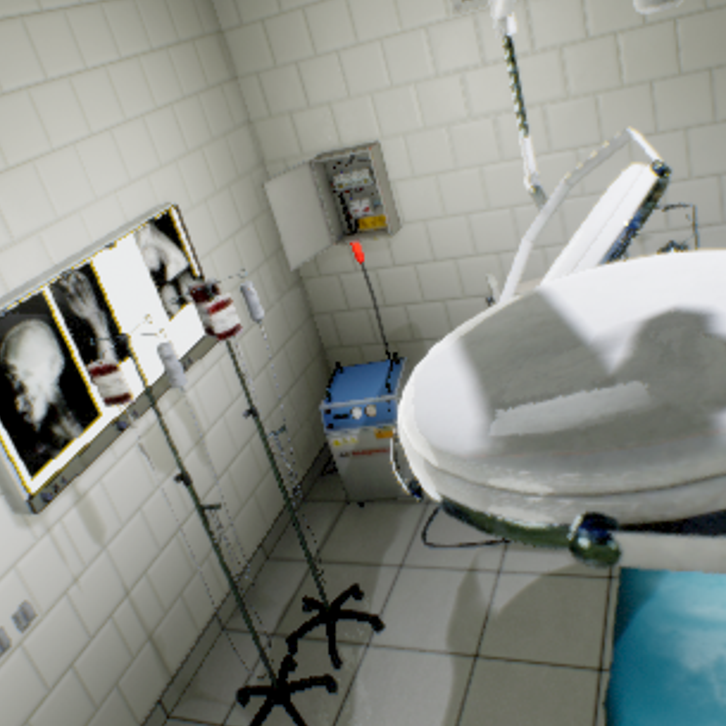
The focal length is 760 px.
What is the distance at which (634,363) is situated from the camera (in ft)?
2.88

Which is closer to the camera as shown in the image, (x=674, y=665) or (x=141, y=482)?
(x=674, y=665)

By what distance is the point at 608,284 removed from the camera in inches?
43.9

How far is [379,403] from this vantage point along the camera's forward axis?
3987mm

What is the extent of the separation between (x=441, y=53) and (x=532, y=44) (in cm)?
45

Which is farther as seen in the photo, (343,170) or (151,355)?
(343,170)

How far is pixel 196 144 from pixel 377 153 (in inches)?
38.0

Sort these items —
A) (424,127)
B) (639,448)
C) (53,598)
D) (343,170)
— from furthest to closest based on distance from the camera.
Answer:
(343,170)
(424,127)
(53,598)
(639,448)

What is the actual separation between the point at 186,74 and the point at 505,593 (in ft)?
9.74

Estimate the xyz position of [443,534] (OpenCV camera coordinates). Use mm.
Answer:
(413, 882, 3988)

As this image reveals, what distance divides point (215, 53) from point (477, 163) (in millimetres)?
1533

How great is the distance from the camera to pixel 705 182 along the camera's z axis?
3707 mm

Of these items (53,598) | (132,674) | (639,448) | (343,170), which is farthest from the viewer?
(343,170)

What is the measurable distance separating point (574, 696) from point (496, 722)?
32 centimetres

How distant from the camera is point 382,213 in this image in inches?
171

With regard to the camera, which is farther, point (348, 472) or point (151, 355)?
point (348, 472)

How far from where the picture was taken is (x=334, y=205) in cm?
439

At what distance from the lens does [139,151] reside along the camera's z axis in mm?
3457

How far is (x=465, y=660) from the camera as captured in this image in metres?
3.24

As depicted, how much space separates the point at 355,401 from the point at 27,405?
177 cm

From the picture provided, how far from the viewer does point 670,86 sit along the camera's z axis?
3.55 meters

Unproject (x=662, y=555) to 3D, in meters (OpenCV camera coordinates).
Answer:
(0.27, 0.18, 0.71)

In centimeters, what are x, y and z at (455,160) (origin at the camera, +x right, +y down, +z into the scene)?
(49, -109, 406)
